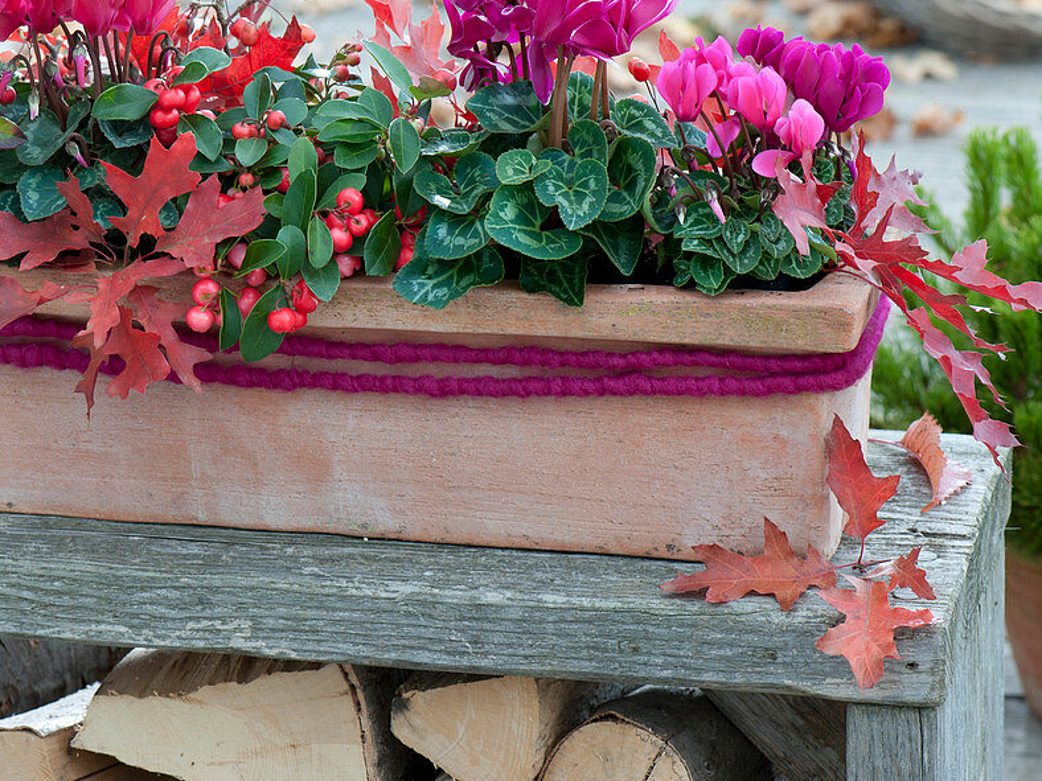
length estimate for the dark pink cyclamen flower seen at column 836, row 79	5 centimeters.
